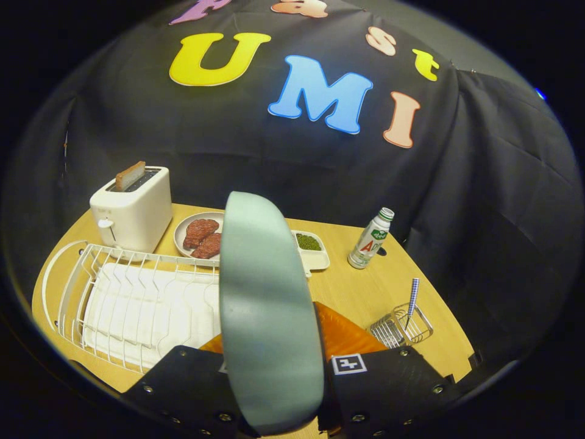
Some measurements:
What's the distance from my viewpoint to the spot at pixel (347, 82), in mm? around 532 millimetres
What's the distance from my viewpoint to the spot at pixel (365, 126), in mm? around 647 millimetres
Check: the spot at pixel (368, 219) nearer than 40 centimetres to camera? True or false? false
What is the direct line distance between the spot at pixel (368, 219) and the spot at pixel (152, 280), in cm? around 86.3 centimetres
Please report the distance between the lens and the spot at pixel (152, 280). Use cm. around 30.7 centimetres
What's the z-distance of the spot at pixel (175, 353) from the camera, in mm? around 62 millimetres
